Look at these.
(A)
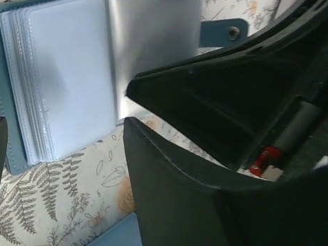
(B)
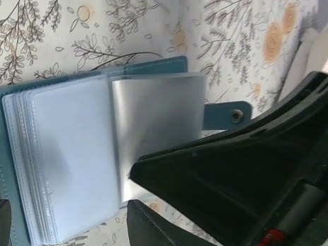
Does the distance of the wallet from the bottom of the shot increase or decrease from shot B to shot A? increase
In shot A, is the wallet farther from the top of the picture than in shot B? no
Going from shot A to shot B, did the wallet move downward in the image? yes
